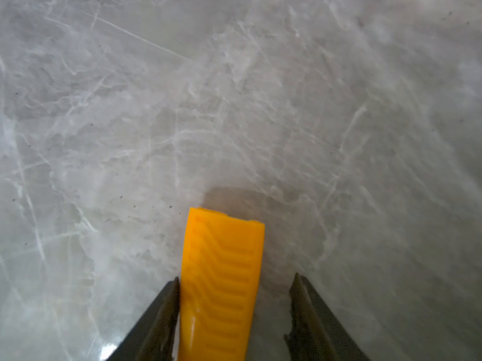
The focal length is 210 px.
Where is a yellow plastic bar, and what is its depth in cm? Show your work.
Pixel: (223, 240)
Edge pixels: (181, 283), (256, 292)
Size in the image = √((256 - 181)² + (292 - 283)²) = 76 px
Actual size ≈ 3.1 cm
Distance = focal length · actual size / size in the image = 210 · 3.1 / 76 = 8.6 cm
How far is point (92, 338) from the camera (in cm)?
10.1
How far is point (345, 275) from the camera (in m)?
0.099
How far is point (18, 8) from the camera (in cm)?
13.3
